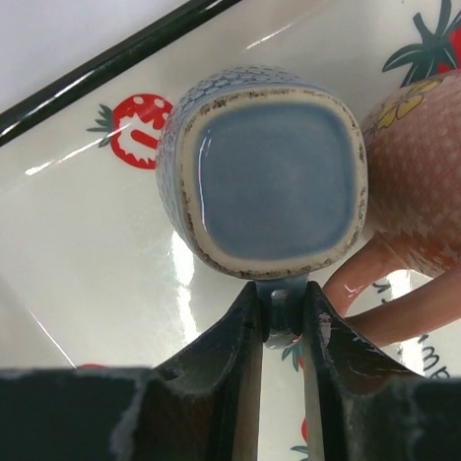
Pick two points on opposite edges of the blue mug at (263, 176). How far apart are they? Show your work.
Real span ≈ 4.7 cm
Edge pixels: (207, 263), (322, 86)
Span in the image = √((322 - 207)² + (263 - 86)²) = 211 px
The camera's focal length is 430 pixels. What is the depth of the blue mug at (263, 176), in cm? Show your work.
Distance = focal length × real span / span in the image = 430 × 4.7 / 211 = 9.6 cm
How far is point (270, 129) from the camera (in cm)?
9.2
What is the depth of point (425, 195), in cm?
11.5
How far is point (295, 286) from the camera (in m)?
0.124
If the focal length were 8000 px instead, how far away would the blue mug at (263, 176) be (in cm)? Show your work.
Distance = focal length × real span / span in the image = 8000 × 4.7 / 211 = 178.2 cm
